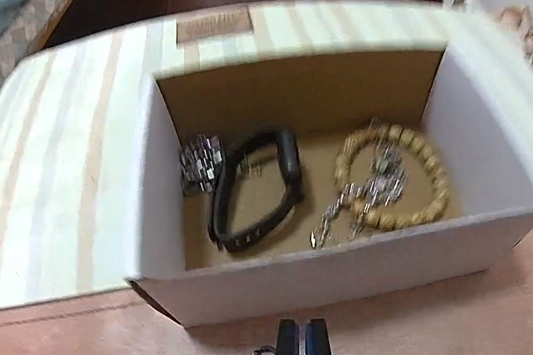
Operator: When you look at this picture and think about how far things are from the camera, which would you say is nearer, the white cardboard box or the black smartwatch?
A. the white cardboard box B. the black smartwatch
Robot: A
Operator: In the real world, how wide is the black smartwatch?
A. 10.5 cm B. 5.0 cm
Robot: B
Operator: How distant is the black smartwatch @ (234, 242) from the white cardboard box @ (510, 149)?
A. 15.0 cm B. 7.7 cm C. 4.0 cm
Robot: A
